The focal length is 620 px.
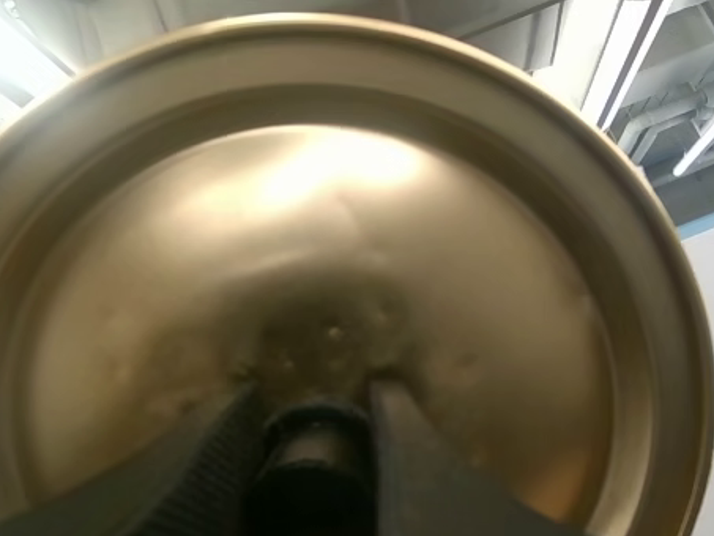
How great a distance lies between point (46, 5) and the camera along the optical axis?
1.885 m

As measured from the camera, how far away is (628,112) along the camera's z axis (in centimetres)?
444.6

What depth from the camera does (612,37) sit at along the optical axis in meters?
2.265

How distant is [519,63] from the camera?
253.9 cm

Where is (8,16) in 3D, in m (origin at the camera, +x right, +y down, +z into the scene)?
(-0.860, -0.622, 1.551)

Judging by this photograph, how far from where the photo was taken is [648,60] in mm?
3969

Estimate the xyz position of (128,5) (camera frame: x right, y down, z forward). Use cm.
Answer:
(-69.5, -80.0, 189.6)

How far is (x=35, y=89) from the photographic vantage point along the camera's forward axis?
168.6cm

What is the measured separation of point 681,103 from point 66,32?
13.431 ft

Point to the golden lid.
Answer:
(300,240)

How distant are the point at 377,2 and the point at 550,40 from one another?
0.875 meters

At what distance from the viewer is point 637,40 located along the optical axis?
230.8cm

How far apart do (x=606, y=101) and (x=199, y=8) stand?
1.869 metres

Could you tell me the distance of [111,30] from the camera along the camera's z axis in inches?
76.62
